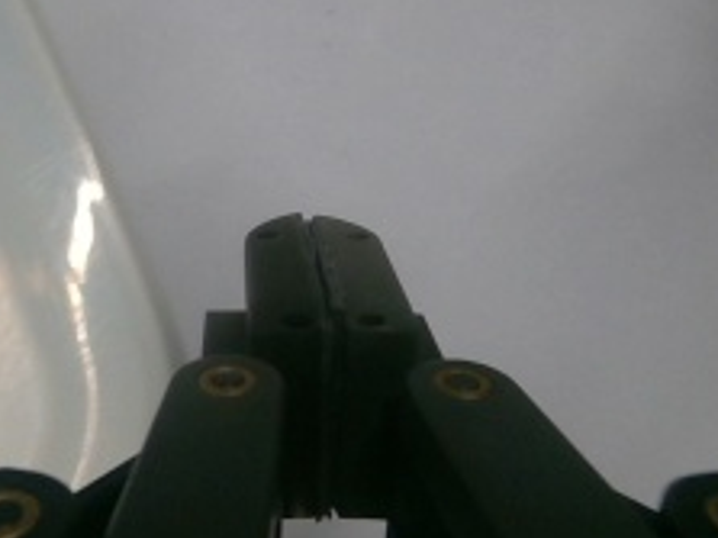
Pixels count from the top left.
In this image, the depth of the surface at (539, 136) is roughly 18.2 cm.
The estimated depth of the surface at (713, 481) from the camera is 7.0 cm.
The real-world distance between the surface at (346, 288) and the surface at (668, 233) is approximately 11.7 cm.
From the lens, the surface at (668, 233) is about 18.5 cm away.
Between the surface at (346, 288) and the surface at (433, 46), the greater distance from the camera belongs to the surface at (433, 46).
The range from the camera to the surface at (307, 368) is 8.7 cm.
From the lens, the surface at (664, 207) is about 18.7 cm away.
